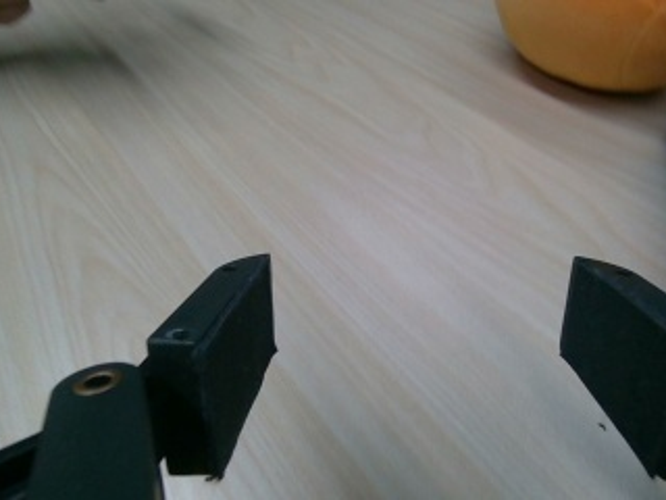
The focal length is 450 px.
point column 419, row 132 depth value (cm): 24.9
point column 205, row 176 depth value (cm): 23.6
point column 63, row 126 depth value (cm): 27.6
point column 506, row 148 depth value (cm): 23.3
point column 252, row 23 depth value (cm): 35.8
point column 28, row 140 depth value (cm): 26.9
